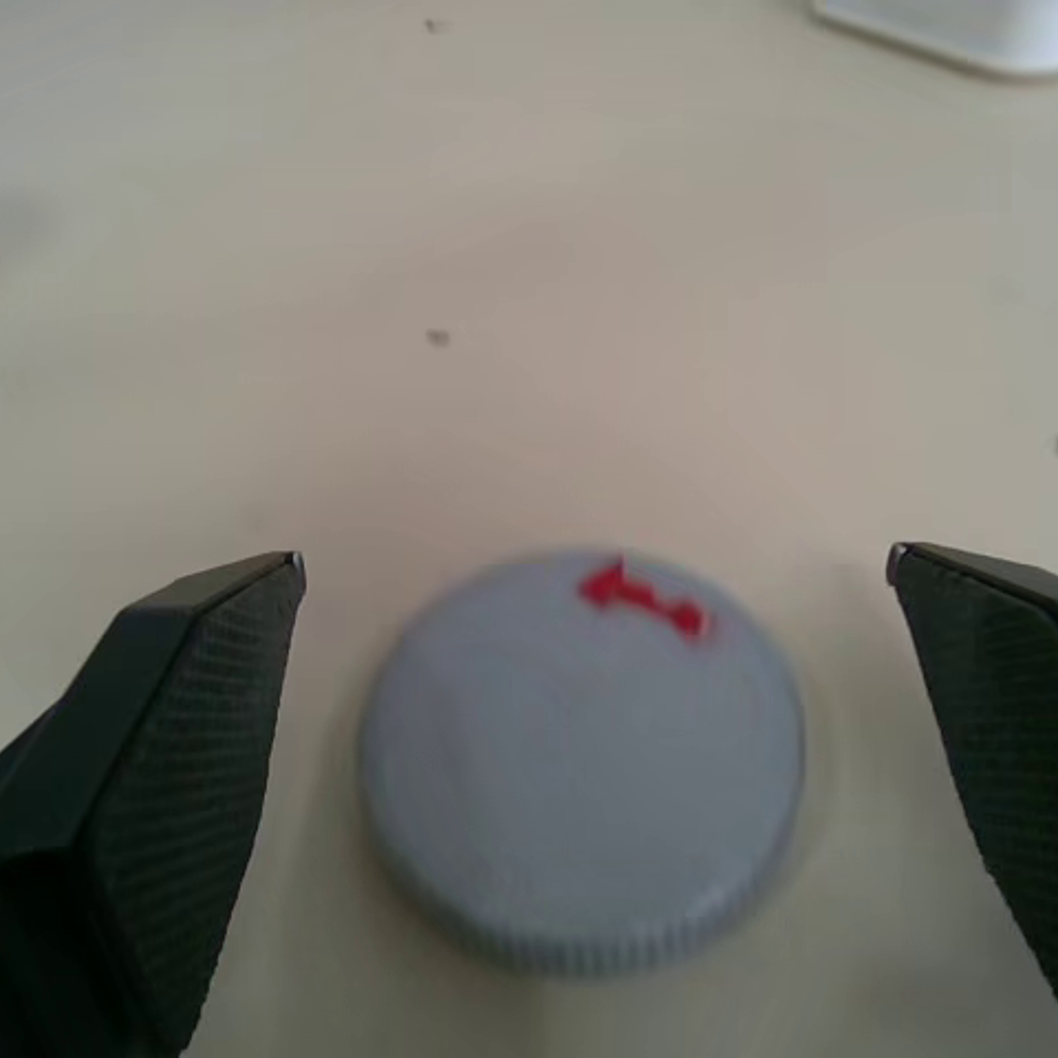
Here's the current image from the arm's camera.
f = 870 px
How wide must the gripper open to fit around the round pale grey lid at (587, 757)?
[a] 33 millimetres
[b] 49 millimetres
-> b
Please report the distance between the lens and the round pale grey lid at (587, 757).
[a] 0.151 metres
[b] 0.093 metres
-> b
